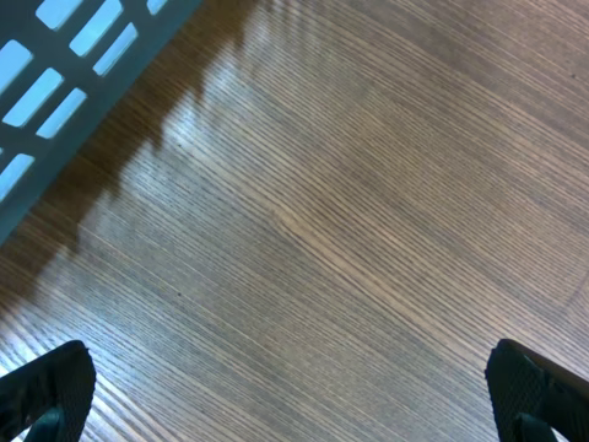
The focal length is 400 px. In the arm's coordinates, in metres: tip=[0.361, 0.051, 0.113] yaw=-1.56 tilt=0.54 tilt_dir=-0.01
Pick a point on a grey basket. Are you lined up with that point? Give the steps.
Grey basket: at (20, 68)
Where the gripper would land: (289, 303)
Gap right in the image ≈ -0.095 m
Gap up in the image ≈ 0.090 m
Image right, in the arm's axes = (cos(yaw), sin(yaw)) = (cos(-1.56), sin(-1.56)) = (0.011, -1.000)
Image up, in the arm's axes = (-sin(yaw), cos(yaw)) = (1.000, 0.011)
Move = gap right × image right + gap up × image up = -0.095 × (0.011, -1.000) + 0.090 × (1.000, 0.011) = (0.089, 0.096) m
New position = tip + move = (0.361, 0.051) + (0.089, 0.096) = (0.450, 0.147) m
Length of the move = √(0.089² + 0.096²) = 0.131 m
Lined up (within 0.02 m)? 0.131 ≥ 0.02, so no
